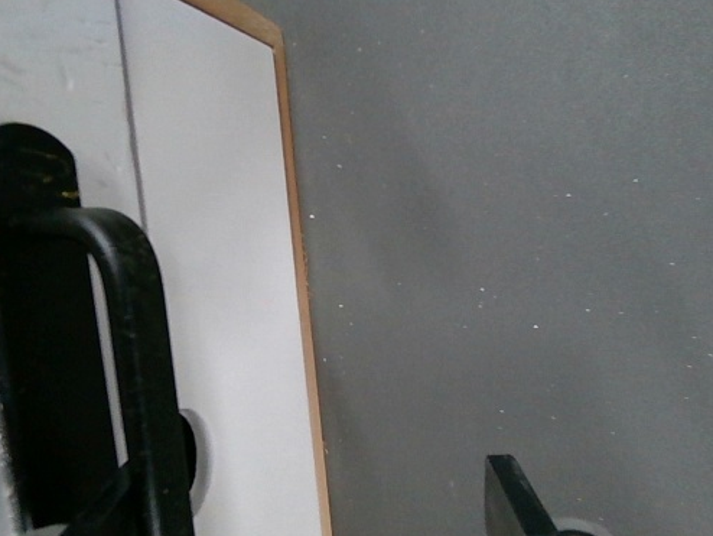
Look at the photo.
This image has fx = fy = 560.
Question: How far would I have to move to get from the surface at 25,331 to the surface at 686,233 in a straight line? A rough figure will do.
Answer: roughly 24 centimeters

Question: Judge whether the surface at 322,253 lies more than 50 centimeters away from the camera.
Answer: no

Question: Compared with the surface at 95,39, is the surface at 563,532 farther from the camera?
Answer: no

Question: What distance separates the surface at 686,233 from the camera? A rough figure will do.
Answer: roughly 23 centimeters

